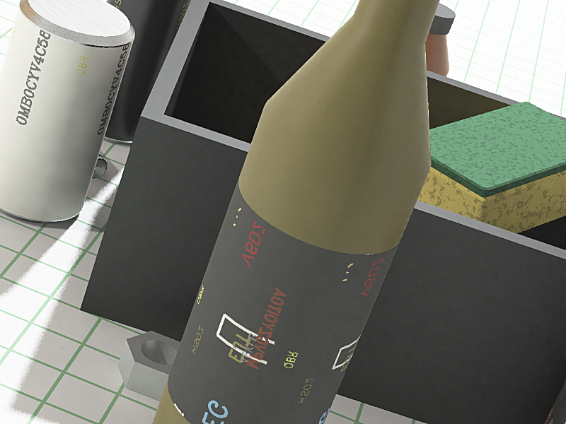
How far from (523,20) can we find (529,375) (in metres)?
0.77

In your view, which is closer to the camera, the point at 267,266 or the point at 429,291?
the point at 267,266

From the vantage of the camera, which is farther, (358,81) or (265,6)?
(265,6)

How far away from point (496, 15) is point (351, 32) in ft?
2.96

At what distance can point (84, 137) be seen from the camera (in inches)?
33.54

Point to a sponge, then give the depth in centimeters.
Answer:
(500, 167), 83.9 centimeters

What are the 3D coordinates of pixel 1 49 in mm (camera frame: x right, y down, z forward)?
(-197, -114, 1063)

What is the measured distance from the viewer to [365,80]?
615 mm

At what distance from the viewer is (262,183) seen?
63.7 cm

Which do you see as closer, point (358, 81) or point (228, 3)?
point (358, 81)

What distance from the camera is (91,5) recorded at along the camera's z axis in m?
0.86

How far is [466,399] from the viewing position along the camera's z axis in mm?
815

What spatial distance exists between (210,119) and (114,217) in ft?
0.63

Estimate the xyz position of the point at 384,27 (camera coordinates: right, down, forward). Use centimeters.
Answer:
(4.1, -7.5, 61.2)

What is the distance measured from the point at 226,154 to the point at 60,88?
12.0cm

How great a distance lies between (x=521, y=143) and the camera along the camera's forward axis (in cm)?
86.9

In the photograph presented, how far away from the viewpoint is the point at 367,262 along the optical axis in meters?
0.64

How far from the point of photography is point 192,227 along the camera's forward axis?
783 mm
